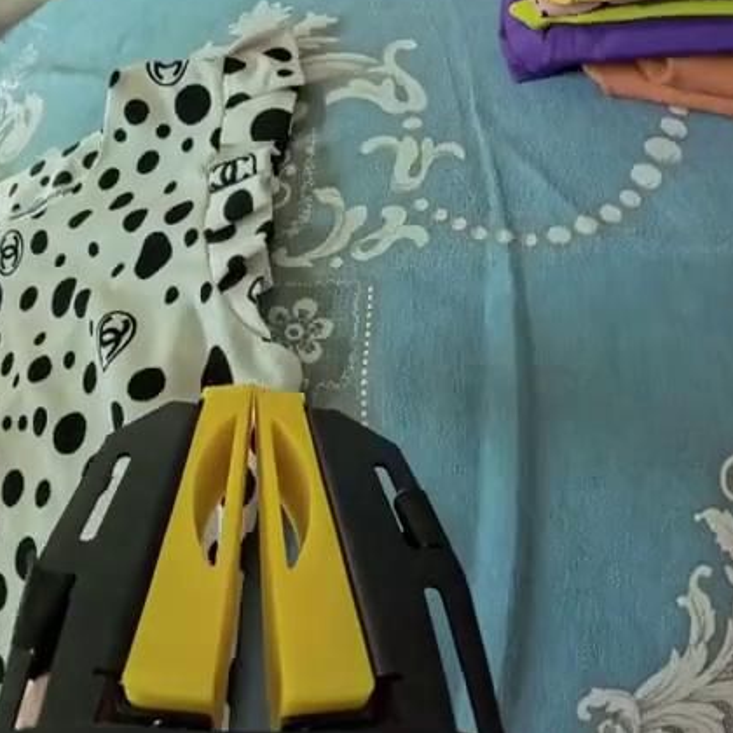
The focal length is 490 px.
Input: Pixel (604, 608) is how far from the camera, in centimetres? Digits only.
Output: 15.1
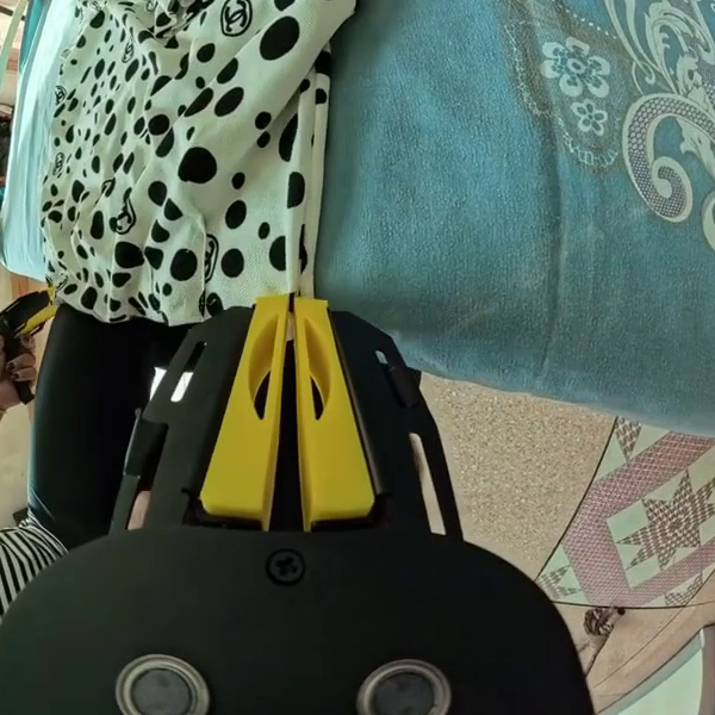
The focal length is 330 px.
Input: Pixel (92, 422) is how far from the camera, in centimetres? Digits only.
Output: 27.9
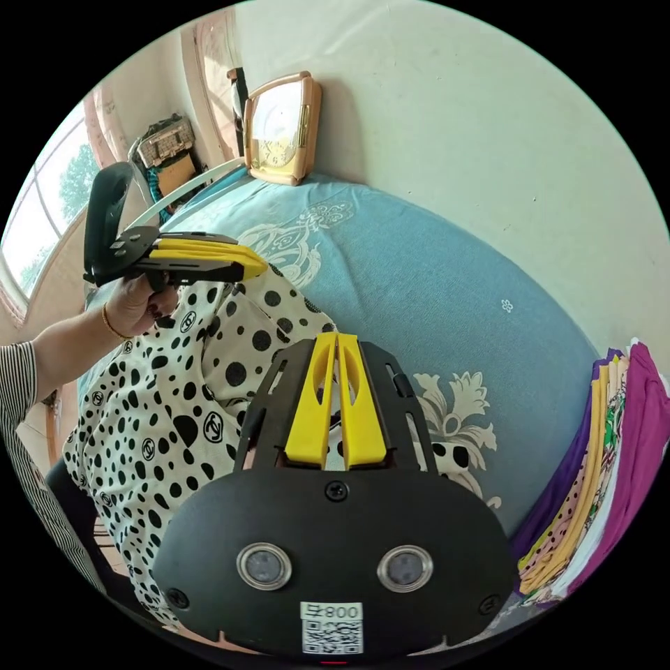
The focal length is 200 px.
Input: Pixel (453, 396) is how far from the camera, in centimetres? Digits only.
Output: 16.9
